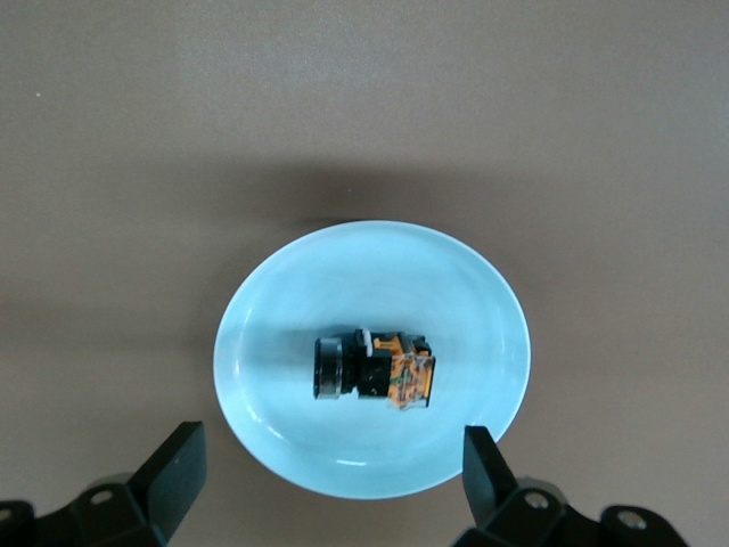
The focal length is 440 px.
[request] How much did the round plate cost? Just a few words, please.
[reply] Can't tell from the photo.
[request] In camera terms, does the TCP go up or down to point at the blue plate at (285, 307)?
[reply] up
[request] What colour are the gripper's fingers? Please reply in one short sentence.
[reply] The gripper's fingers are black.
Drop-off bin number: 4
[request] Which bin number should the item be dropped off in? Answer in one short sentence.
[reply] It should go in bin number 4.
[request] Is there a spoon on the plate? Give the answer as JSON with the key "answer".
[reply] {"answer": "no"}
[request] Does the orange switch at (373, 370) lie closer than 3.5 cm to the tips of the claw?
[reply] nope
